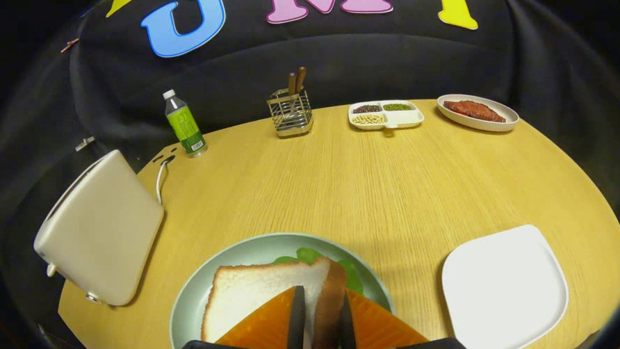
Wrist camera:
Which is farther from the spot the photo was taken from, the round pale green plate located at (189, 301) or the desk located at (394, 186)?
the desk

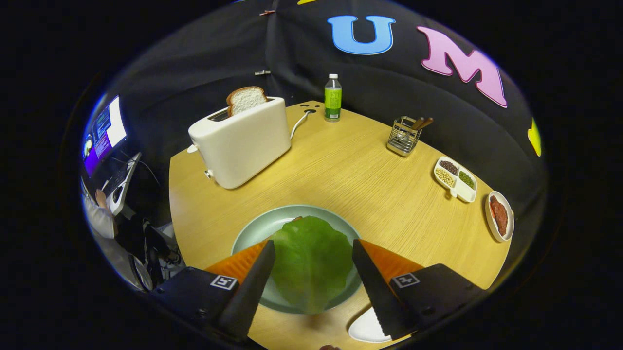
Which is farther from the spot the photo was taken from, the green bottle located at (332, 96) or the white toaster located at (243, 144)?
the green bottle

